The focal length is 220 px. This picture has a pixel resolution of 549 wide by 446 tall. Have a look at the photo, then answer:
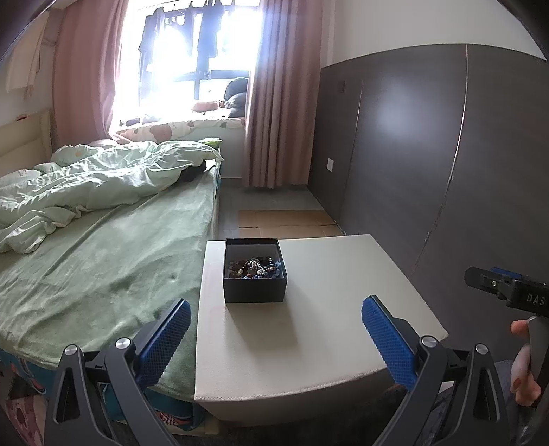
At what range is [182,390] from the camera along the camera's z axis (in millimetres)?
204

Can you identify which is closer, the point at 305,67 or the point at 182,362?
the point at 182,362

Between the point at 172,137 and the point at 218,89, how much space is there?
3.722ft

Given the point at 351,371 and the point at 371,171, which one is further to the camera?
the point at 371,171

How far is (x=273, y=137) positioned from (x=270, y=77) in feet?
1.646

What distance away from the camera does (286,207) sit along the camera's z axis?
1.692 metres

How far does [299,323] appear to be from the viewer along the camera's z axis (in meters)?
0.324

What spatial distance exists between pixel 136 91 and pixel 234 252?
8.782 ft

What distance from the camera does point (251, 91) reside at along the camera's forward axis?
1458 mm

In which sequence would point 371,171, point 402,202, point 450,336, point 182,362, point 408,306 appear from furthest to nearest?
1. point 371,171
2. point 402,202
3. point 450,336
4. point 408,306
5. point 182,362

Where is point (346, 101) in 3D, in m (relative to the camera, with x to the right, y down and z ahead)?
(0.477, -0.819, 1.230)

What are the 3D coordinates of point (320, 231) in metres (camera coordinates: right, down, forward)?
(0.308, 0.054, 1.429)

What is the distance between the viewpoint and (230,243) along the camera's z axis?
422mm

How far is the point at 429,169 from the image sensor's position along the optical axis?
67.0 cm

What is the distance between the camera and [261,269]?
1.197 feet

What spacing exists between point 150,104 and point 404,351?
9.969ft

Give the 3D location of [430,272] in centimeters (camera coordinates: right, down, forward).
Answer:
(61.6, 18.6, 67.3)

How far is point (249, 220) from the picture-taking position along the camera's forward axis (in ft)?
4.873

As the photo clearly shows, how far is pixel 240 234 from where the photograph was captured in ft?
4.371

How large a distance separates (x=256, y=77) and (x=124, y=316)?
1.700 m

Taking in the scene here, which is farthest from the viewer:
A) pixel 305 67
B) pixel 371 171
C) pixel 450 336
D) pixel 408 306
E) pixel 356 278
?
pixel 305 67

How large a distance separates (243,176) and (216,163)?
0.642 meters

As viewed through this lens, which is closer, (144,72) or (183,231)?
(183,231)
